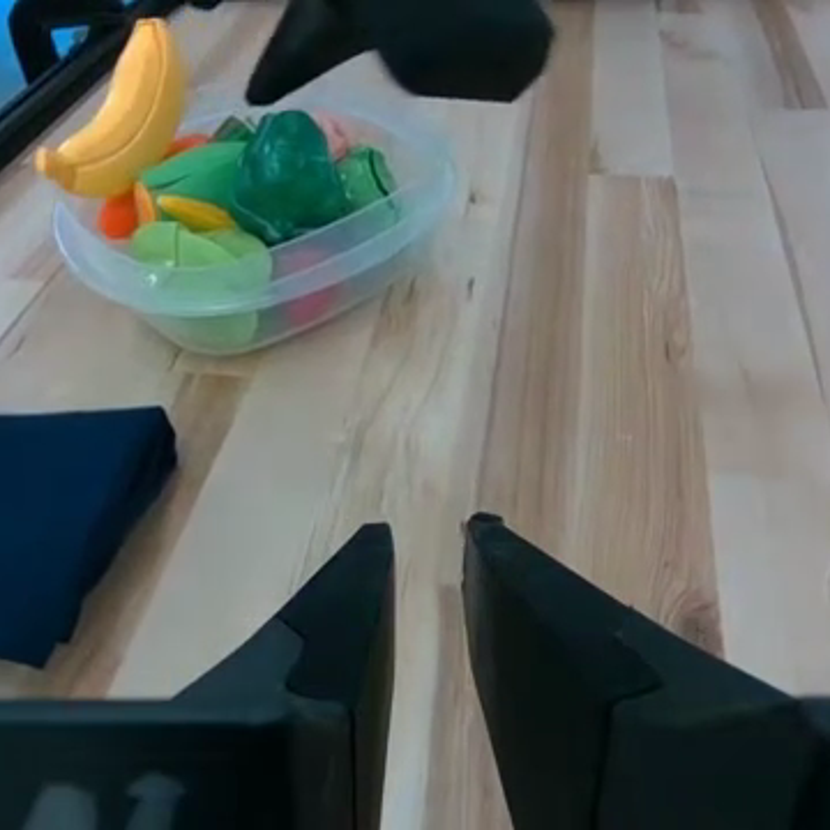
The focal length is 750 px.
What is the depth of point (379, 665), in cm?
7.4
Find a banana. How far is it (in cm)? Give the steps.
Location: (102, 157)
Opposite edges: (71, 193), (178, 51)
Size in pixels = sqrt((178 - 71)^2 + (193 - 51)^2) = 178 px
Physical size ≈ 8.4 cm
Distance = focal length * physical size / size in pixels = 750 * 8.4 / 178 = 35.4 cm
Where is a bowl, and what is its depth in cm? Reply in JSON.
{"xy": [337, 263], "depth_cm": 29.5}
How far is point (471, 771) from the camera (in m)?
0.20
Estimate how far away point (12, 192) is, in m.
0.45
